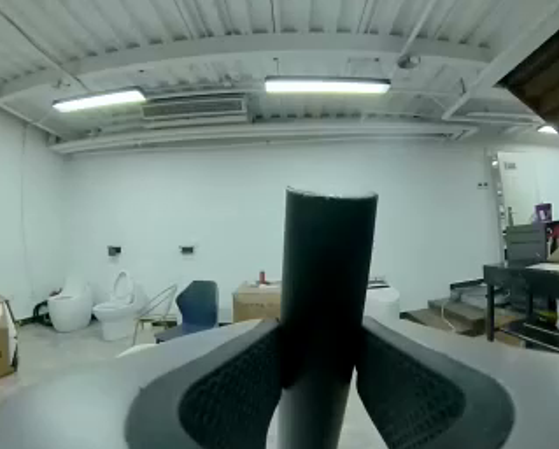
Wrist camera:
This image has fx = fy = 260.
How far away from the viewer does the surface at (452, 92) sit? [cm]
242.6 centimetres
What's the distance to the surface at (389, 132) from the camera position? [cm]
302.7 centimetres
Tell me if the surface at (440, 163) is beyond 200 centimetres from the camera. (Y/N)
Y
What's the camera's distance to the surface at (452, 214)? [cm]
329.8 centimetres
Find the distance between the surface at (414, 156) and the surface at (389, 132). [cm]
67.1 centimetres
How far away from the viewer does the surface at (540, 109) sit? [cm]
185.1 centimetres
